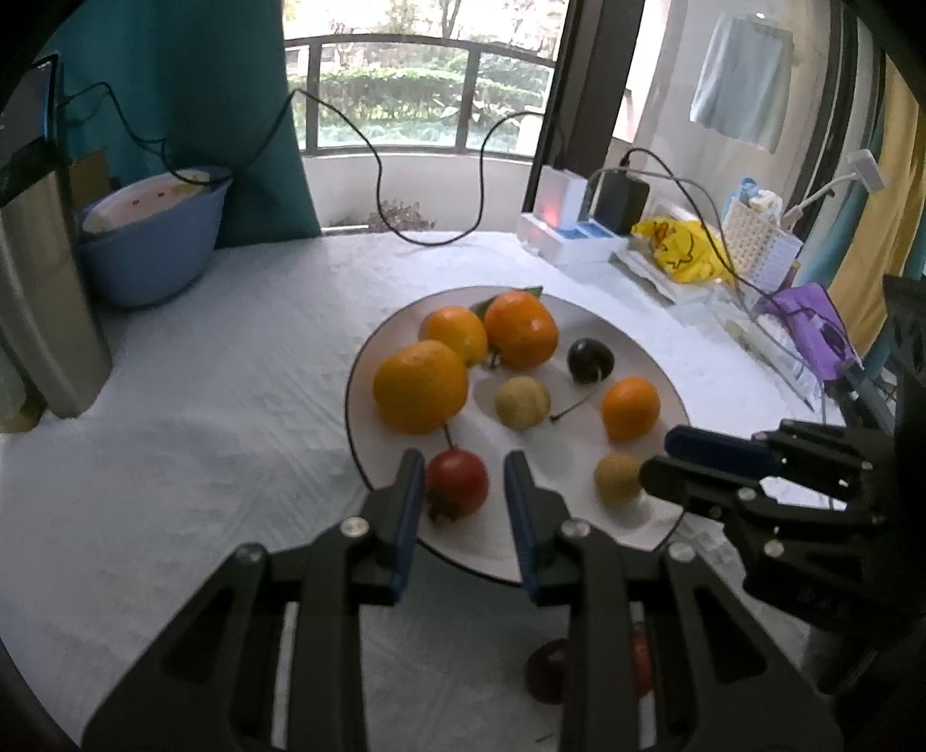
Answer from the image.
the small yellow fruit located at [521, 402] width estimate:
28 millimetres
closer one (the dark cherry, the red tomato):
The red tomato
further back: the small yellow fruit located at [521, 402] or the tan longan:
The small yellow fruit
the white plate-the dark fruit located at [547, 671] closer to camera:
The dark fruit
